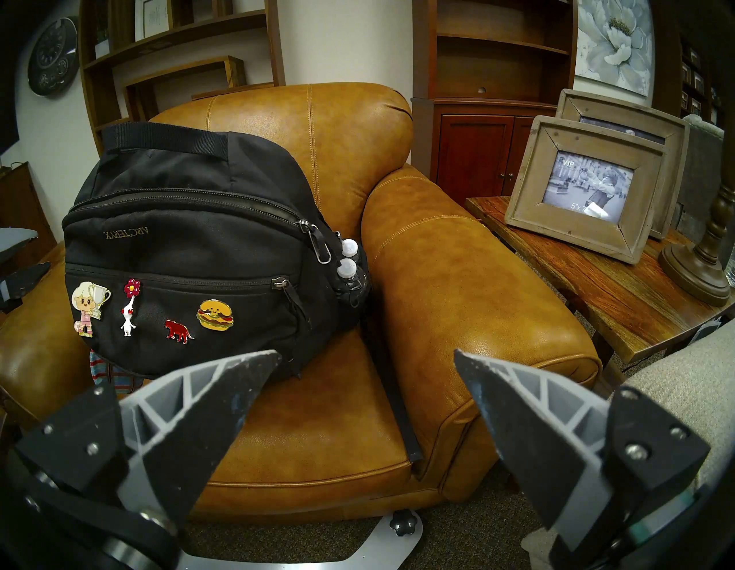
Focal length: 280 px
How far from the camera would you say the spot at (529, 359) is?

Around 28.8 cm.

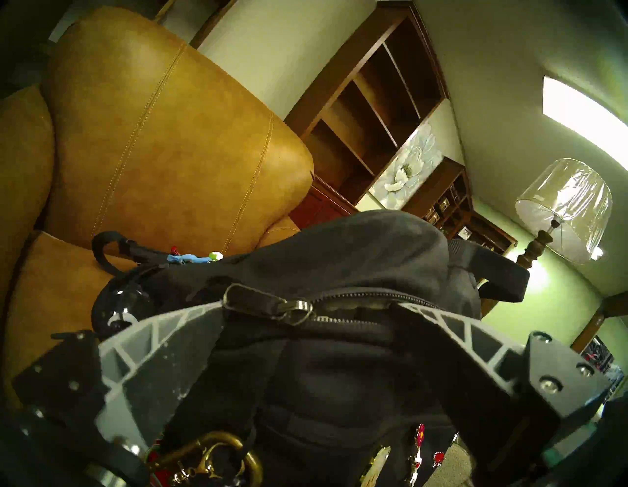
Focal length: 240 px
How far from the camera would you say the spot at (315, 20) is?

Around 132.5 cm.

